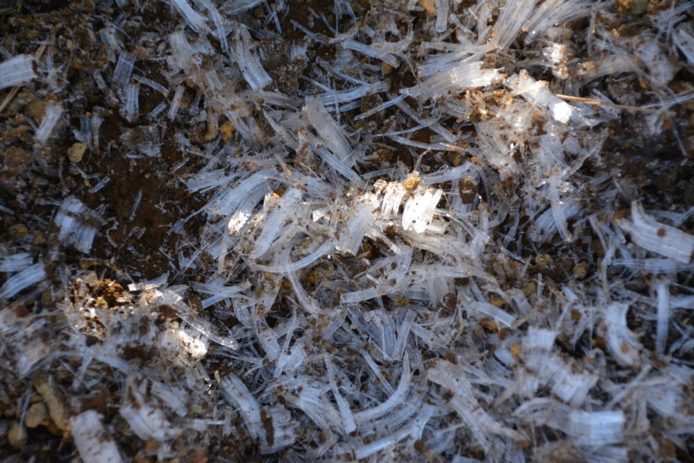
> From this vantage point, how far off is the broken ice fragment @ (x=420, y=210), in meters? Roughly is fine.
0.31
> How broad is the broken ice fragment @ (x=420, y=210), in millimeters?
17
